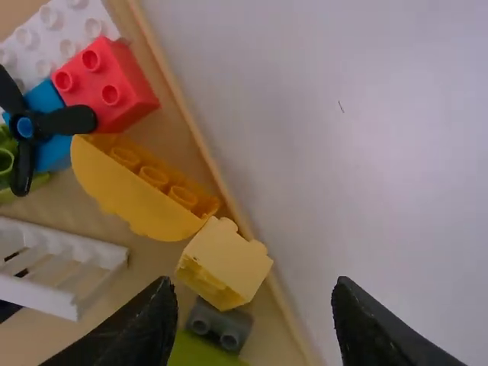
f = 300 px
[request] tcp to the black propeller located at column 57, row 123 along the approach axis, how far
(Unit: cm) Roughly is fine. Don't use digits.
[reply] six centimetres
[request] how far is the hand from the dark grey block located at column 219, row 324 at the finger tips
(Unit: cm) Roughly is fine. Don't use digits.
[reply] six centimetres
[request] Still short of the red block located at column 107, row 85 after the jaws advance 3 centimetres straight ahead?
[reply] yes
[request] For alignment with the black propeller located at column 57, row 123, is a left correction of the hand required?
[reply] yes
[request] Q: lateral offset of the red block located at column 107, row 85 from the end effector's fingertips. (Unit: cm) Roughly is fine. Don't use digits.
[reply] left six centimetres
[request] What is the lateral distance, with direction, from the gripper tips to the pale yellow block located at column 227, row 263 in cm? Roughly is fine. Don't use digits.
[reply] left one centimetre
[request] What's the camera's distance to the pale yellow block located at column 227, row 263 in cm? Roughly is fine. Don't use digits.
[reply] twelve centimetres
